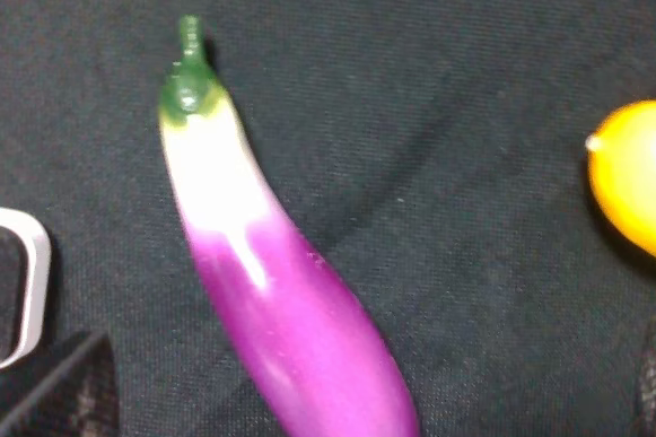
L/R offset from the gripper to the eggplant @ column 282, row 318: left 3.1 cm
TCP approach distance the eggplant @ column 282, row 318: 10.4 cm
